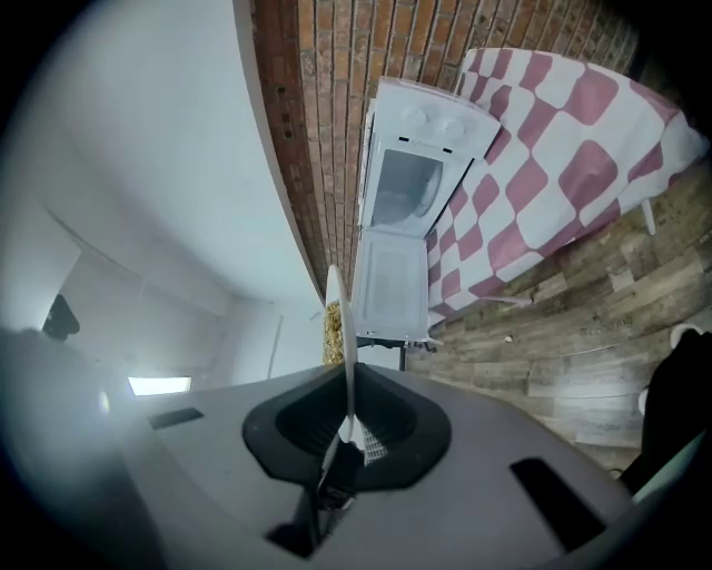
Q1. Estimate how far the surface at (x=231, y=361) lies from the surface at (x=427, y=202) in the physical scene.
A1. Roughly 3.44 m in a straight line.

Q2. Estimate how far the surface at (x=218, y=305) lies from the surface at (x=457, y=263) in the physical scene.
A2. Roughly 3.36 m in a straight line.

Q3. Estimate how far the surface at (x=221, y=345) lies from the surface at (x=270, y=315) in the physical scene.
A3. Roughly 1.09 m in a straight line.

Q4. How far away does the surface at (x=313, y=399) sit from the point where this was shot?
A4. That's 0.07 m.

